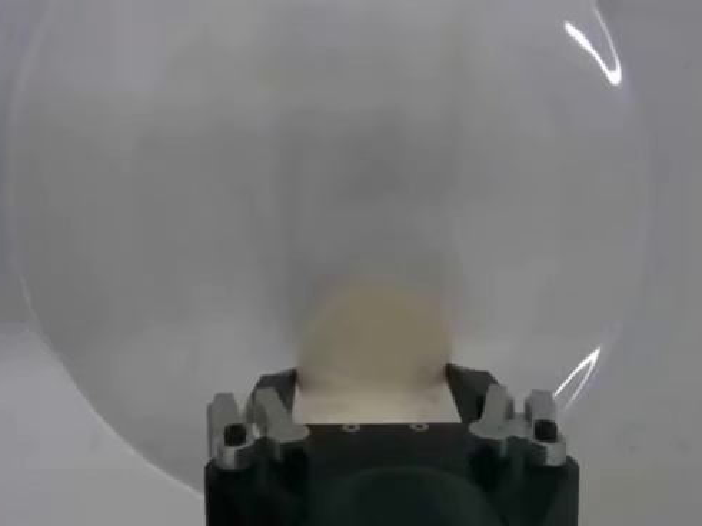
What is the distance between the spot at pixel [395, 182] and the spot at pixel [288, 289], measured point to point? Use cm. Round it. 8cm.
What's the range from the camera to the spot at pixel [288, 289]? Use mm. 235mm.
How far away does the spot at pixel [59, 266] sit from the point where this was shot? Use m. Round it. 0.20m.
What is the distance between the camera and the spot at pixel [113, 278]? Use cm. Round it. 21cm.
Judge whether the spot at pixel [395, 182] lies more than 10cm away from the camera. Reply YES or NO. YES.
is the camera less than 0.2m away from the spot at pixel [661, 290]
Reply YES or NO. NO.
